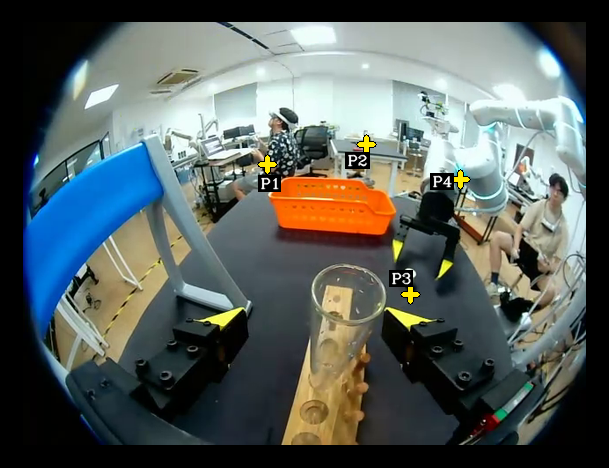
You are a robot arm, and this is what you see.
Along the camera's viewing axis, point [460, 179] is 1.1 ft out.
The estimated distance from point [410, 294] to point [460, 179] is 1.0 ft.
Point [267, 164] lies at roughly 5.3 ft from the camera.
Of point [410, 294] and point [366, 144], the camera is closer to point [410, 294].
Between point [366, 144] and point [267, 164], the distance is 4.1 ft.
